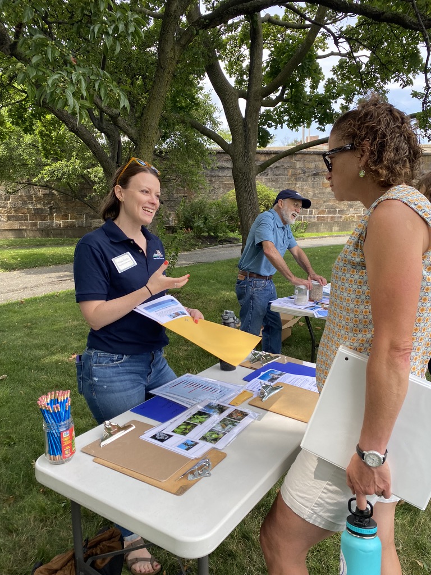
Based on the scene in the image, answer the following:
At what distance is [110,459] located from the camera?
1.41 metres

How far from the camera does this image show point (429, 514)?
2551mm

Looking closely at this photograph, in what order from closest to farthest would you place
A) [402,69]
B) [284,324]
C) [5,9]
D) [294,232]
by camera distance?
[5,9]
[284,324]
[402,69]
[294,232]

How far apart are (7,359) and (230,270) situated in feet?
17.2

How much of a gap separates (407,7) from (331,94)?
5.70 feet

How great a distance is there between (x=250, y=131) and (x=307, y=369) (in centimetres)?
577

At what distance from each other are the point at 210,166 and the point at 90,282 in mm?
11468

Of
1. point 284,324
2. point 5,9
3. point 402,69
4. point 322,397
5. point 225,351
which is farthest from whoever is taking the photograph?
point 402,69

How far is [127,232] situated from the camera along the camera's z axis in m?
2.05

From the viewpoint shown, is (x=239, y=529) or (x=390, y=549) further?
(x=239, y=529)

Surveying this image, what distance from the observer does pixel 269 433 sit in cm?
160

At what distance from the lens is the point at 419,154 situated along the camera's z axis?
4.19 ft

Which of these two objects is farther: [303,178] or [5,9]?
[303,178]

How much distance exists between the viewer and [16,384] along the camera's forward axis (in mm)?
4133

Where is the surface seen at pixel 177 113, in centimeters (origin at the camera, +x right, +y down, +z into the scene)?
(-72, -329, 766)

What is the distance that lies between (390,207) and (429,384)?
49 cm

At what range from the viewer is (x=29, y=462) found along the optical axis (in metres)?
2.97

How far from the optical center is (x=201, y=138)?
10594mm

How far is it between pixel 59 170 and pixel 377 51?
9.81 m

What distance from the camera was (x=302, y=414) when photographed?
5.71 ft

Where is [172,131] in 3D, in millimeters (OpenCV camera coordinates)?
(-978, -3502, 9117)

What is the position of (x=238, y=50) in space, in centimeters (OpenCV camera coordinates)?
(48, -498, 852)

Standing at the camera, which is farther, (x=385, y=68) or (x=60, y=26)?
(x=385, y=68)
